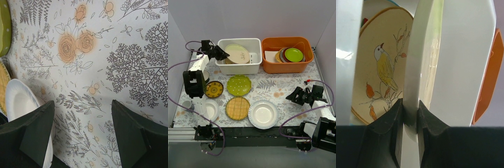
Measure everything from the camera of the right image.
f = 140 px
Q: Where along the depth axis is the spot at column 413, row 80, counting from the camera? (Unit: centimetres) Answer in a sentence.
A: The distance from the camera to the spot at column 413, row 80 is 11 cm.
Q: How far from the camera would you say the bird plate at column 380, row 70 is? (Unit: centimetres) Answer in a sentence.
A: In this image, the depth of the bird plate at column 380, row 70 is roughly 22 cm.
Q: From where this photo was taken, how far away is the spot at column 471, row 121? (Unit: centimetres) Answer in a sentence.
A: The spot at column 471, row 121 lies at roughly 35 cm from the camera.
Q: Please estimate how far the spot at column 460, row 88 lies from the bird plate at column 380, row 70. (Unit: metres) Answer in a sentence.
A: The actual distance between the spot at column 460, row 88 and the bird plate at column 380, row 70 is close to 0.22 m.
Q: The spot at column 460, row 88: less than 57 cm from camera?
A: Yes.
